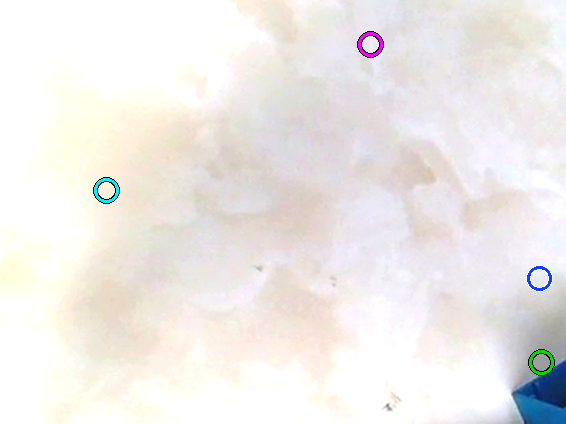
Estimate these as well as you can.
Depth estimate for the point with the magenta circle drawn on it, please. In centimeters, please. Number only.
18.3
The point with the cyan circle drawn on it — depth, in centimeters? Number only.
16.5
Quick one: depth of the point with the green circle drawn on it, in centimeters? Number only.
18.5
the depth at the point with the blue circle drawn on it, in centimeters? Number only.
18.7
